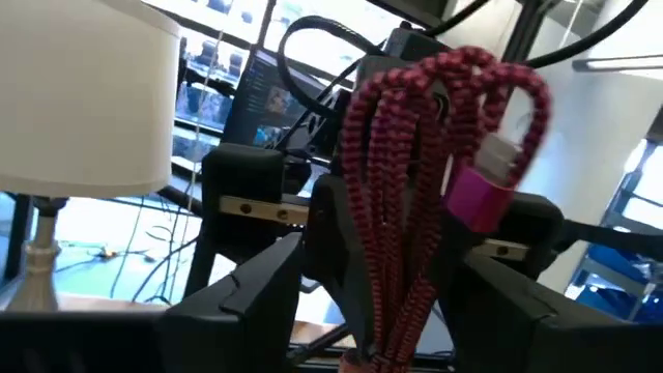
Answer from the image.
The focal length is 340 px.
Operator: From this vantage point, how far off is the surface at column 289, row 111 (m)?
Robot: Approximately 1.268m.
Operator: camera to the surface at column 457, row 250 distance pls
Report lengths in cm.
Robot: Approximately 7.8cm.
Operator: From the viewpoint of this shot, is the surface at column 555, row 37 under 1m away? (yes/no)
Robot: No.
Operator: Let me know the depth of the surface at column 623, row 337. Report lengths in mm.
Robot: Approximately 42mm.
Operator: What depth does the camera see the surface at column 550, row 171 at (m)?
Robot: Approximately 3.193m.
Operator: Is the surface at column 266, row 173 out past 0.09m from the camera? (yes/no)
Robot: Yes.
